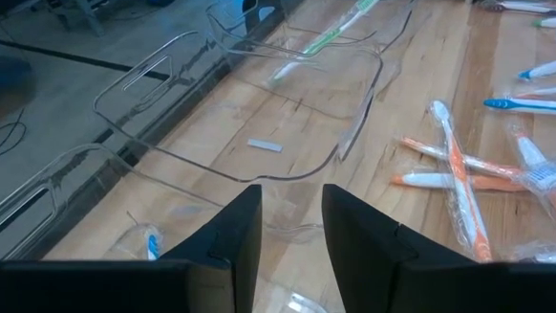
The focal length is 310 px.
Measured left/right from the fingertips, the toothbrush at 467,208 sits 15.8 centimeters right.
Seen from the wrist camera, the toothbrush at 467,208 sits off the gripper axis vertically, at 8.5 centimeters down.
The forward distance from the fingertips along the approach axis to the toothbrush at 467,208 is 13.0 centimeters.
